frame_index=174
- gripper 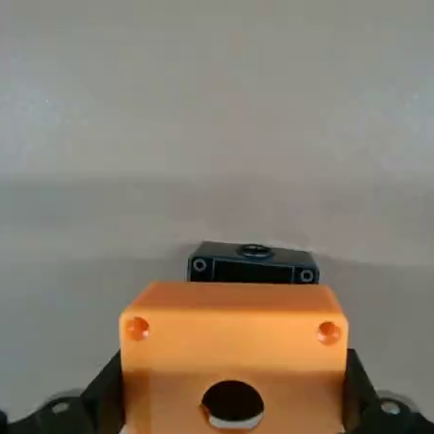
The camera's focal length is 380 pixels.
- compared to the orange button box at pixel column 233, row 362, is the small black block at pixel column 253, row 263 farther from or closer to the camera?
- farther
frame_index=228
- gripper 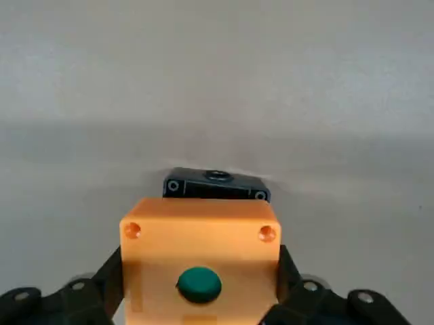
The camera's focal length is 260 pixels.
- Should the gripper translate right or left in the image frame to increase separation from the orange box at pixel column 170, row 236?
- right
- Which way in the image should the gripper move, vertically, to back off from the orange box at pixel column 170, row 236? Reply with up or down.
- down
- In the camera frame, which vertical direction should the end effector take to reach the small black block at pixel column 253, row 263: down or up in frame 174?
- up
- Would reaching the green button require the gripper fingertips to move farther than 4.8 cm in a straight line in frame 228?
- no
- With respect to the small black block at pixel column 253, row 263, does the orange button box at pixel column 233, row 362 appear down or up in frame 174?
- down
